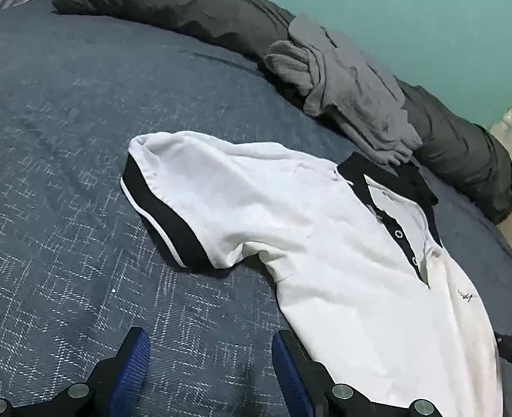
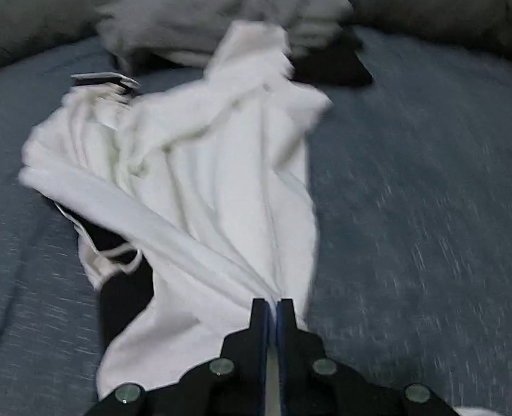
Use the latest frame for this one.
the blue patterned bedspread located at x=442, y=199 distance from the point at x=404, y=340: 0.144 metres.
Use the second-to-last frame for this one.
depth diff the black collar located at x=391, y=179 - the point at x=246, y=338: 0.309 metres.
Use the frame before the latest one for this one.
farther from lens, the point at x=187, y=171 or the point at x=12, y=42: The point at x=12, y=42.
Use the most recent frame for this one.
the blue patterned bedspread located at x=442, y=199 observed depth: 0.244 metres.
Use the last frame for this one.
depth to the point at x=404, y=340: 0.169 metres.
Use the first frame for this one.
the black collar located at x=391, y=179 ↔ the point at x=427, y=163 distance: 0.515 metres.
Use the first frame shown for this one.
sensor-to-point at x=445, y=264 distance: 0.363 metres.
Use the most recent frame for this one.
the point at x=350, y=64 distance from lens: 0.387 metres.
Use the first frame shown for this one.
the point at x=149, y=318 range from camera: 0.141 metres.
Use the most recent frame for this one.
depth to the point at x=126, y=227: 0.191 metres.
